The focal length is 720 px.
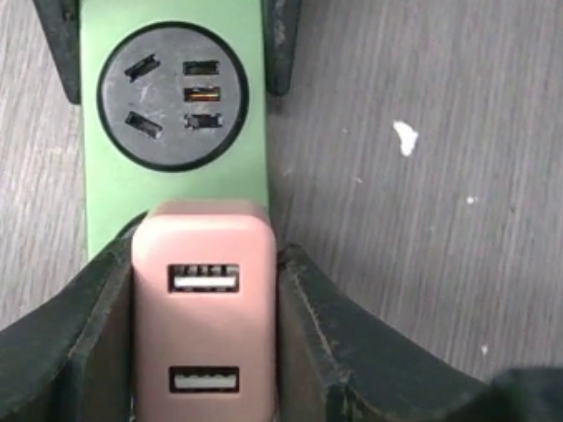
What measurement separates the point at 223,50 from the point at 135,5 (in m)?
0.025

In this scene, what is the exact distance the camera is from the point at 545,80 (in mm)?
225

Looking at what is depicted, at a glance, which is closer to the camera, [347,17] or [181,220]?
[181,220]

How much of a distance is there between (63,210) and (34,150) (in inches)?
0.82

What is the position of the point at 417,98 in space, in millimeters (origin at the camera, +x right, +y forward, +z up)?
(41, 223, 35)

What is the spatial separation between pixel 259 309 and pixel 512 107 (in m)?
0.133

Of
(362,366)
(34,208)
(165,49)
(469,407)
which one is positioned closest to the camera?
(469,407)

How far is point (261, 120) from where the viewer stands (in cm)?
17.3

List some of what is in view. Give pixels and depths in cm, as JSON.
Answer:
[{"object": "pink plug", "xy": [205, 321], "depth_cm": 12.5}]

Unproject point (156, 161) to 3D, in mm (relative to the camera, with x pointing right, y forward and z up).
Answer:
(-30, 168, 12)

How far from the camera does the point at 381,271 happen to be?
0.728ft

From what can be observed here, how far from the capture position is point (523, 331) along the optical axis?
0.224 m

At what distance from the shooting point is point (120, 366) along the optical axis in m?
0.124

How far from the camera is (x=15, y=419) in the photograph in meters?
0.063

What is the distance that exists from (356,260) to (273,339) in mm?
98

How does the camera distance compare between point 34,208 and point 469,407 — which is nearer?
point 469,407

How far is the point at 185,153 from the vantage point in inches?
6.60

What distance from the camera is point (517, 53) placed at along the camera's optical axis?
22.5 centimetres
